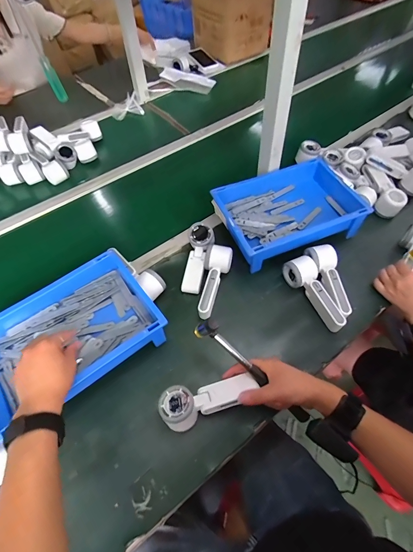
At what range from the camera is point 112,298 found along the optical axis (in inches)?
23.70

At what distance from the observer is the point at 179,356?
56.9 cm

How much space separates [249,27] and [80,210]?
114.9cm

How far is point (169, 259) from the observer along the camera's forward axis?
70.5 cm

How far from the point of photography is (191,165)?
1073 millimetres

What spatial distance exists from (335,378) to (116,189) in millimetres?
966

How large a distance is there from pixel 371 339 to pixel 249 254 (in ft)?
1.475

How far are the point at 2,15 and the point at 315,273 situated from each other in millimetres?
1562

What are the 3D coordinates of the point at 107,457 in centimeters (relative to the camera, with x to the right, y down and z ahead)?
(-16.4, 30.1, 48.4)

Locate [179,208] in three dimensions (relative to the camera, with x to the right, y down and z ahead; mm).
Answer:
(-106, -267, 1149)

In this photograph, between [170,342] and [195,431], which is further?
[170,342]

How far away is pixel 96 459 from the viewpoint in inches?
18.89

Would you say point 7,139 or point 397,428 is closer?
point 397,428

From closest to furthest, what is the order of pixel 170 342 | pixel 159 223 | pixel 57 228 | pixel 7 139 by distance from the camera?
pixel 170 342 < pixel 7 139 < pixel 57 228 < pixel 159 223

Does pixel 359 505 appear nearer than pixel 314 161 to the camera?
No

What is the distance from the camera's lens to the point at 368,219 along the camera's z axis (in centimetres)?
74.6

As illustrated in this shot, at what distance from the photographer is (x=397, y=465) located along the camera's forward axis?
40.3 cm

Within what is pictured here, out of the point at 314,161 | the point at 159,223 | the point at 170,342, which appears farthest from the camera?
the point at 159,223

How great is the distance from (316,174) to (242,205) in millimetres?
216

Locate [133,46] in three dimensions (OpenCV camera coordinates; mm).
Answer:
(-260, -818, 1041)

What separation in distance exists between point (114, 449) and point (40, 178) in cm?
77.8

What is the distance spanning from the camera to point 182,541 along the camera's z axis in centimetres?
54.2

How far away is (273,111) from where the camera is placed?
634 mm
